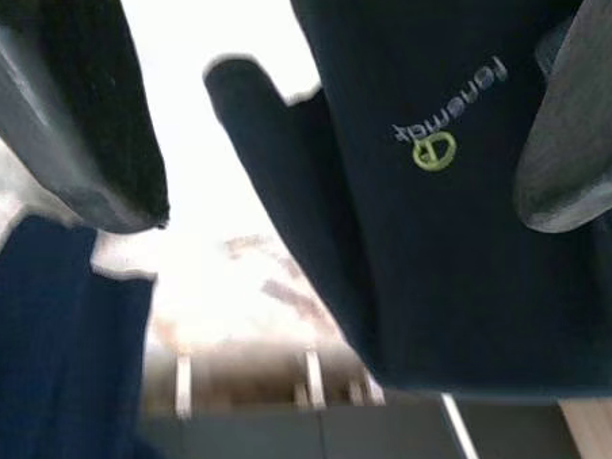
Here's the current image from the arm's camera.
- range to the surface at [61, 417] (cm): 80
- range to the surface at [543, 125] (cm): 9
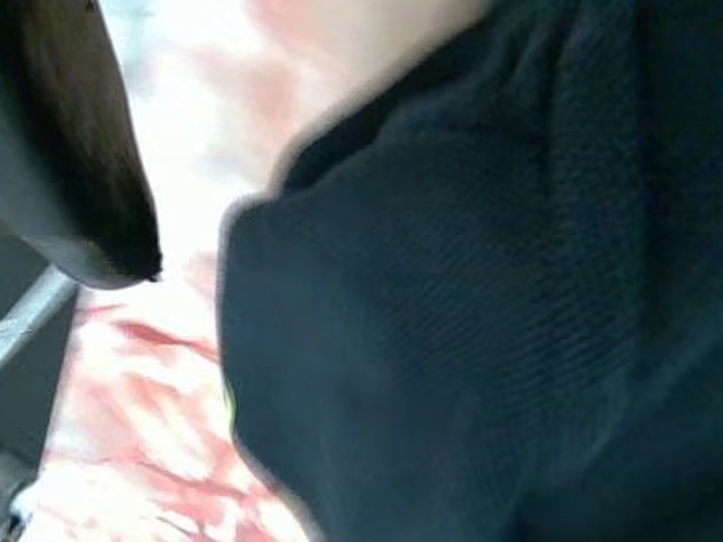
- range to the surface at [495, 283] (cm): 6
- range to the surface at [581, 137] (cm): 6
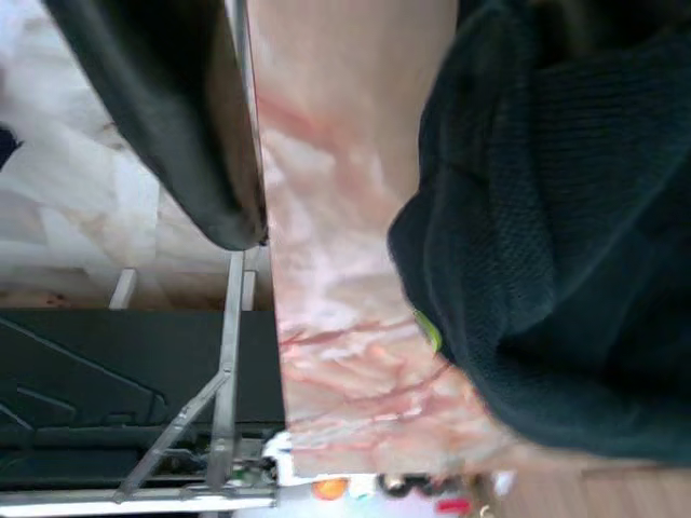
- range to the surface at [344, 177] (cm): 18
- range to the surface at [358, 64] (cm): 15
